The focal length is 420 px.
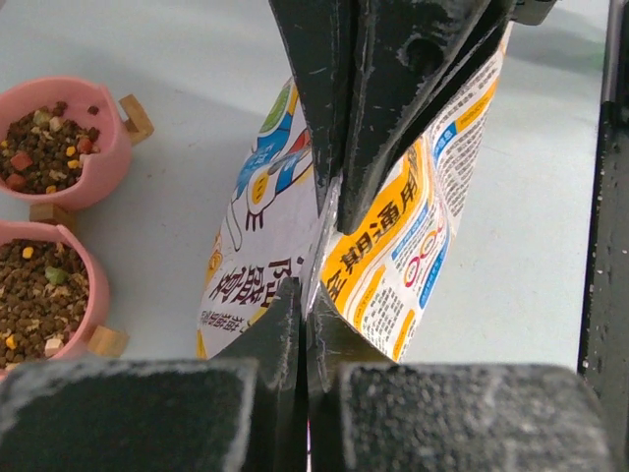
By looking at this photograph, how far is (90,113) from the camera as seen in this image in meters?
0.418

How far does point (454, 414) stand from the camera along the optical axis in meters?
0.031

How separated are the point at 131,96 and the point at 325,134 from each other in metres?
0.357

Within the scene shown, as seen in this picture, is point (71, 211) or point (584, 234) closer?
point (71, 211)

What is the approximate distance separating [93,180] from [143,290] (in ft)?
0.357

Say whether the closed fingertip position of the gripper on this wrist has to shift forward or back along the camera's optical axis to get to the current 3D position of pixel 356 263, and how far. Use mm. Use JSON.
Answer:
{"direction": "forward", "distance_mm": 26}

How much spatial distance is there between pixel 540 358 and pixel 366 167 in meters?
0.370

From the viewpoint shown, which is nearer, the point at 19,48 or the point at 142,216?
the point at 142,216

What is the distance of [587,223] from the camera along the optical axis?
0.449 meters

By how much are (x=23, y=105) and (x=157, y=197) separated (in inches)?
6.01

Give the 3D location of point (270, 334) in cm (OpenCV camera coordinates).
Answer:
(-1.0, 2.2, 9.3)

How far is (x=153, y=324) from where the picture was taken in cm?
38.3

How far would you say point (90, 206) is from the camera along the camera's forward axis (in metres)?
0.415

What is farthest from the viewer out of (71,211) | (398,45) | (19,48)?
(19,48)

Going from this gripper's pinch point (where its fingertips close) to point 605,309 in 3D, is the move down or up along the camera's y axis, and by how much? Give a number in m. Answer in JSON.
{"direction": "down", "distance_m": 0.053}

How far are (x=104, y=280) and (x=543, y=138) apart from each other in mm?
482

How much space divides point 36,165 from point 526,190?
490mm

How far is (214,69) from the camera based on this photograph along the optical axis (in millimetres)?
477

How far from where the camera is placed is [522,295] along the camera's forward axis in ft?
1.372

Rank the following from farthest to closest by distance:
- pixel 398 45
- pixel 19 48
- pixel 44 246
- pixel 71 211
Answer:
1. pixel 19 48
2. pixel 71 211
3. pixel 44 246
4. pixel 398 45

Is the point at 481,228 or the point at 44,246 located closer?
the point at 44,246

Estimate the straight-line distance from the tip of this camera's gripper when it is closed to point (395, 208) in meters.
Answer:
0.062

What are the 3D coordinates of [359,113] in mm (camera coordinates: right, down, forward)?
(11, -30, 103)

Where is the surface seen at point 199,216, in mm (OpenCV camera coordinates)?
(-115, -19, 419)

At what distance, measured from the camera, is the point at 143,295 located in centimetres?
39.1

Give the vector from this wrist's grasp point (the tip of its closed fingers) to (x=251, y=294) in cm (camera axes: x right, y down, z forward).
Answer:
(-2.6, 0.8, 4.4)

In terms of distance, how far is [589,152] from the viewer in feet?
1.567
